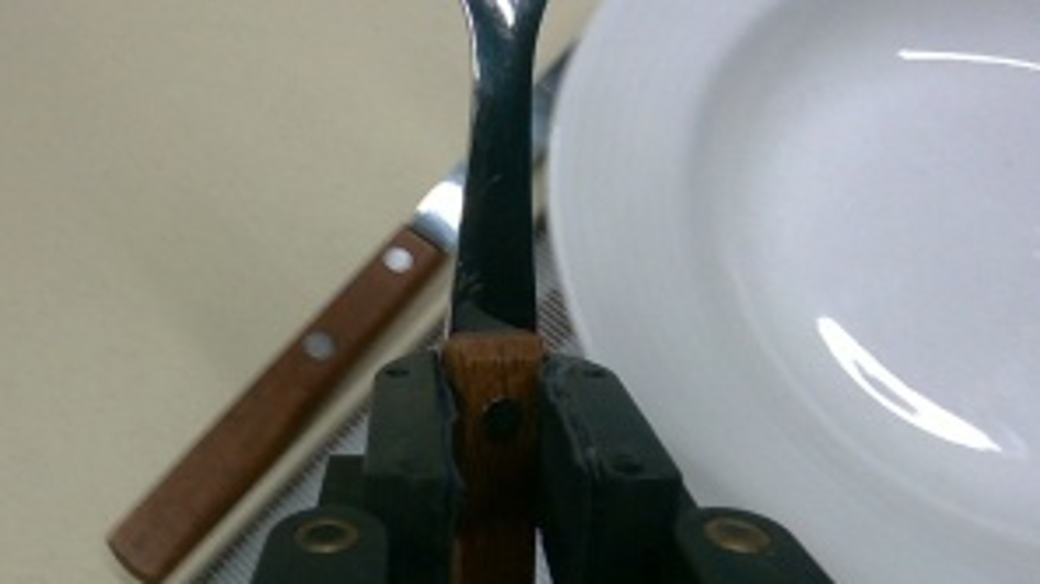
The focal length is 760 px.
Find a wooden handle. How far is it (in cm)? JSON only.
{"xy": [239, 449], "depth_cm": 16.3}
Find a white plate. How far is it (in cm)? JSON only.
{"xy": [863, 141], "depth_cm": 18.3}
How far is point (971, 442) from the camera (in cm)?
15.8
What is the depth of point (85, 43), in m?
0.221
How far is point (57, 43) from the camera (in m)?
0.221
